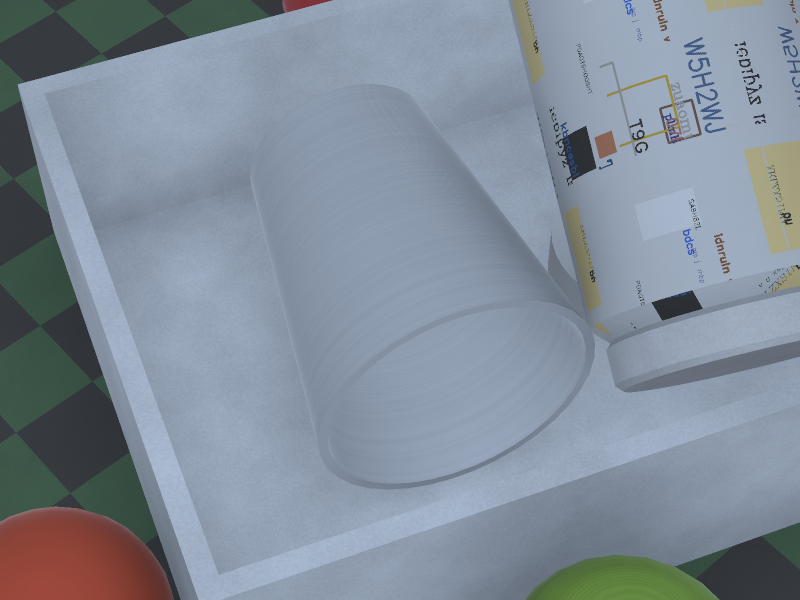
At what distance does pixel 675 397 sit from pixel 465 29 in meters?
0.148

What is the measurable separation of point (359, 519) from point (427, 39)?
171 mm

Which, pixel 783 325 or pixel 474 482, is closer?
pixel 783 325

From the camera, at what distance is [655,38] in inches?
19.86

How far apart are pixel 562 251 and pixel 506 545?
13.4cm

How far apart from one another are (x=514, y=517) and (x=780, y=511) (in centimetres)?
10.6

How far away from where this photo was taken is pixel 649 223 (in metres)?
0.503

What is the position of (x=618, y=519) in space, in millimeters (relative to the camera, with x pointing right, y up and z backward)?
(63, -63, -519)

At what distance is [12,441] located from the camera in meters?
0.587

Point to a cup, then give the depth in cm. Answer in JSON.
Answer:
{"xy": [398, 273], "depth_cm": 51.7}

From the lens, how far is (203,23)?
2.307 feet

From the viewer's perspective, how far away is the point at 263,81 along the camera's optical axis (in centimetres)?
61.1

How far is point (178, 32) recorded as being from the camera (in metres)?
0.700

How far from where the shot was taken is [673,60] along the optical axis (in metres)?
0.503

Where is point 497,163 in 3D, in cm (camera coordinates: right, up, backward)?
(3.5, 5.0, -65.5)

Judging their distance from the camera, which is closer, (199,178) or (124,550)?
(124,550)

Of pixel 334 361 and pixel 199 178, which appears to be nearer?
pixel 334 361

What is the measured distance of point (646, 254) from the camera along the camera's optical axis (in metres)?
0.504
